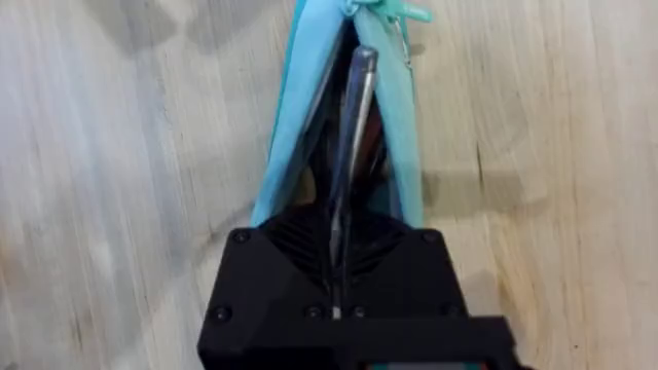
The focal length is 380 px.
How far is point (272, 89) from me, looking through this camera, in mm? 284 millimeters.
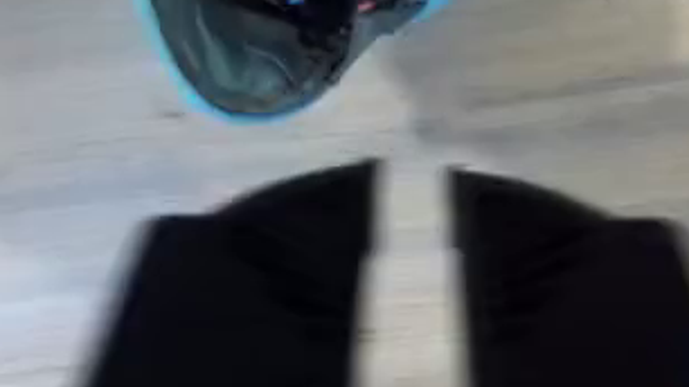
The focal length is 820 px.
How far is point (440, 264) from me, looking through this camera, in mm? 402 millimeters.
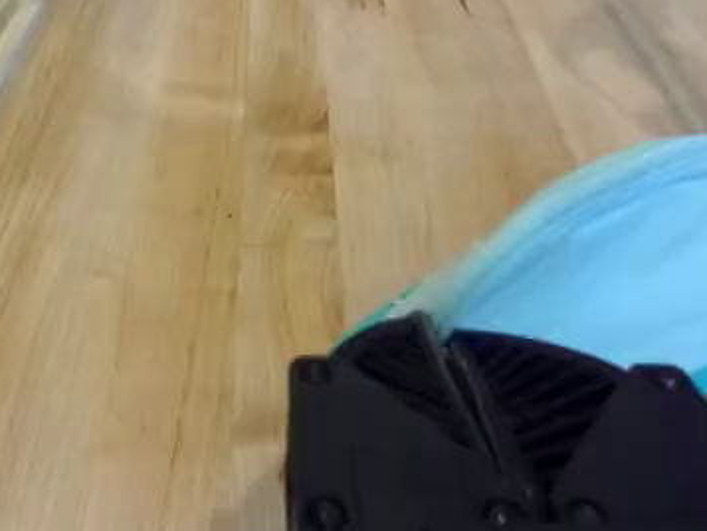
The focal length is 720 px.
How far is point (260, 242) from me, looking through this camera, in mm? 322 millimeters.
